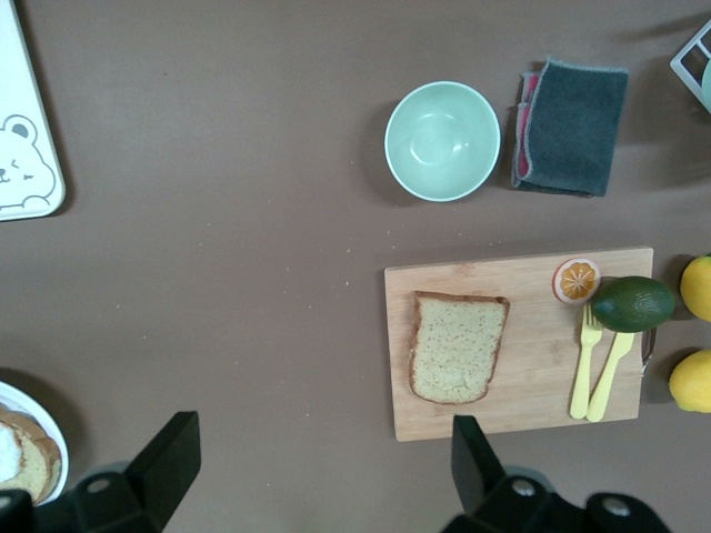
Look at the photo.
How far do I need to slide sideways to line up with the bread at (456, 341) (inches)?
It comes to 5.2 in to the right.
Say the depth of the bread at (456, 341). Use inches.
That's 20.5 in.
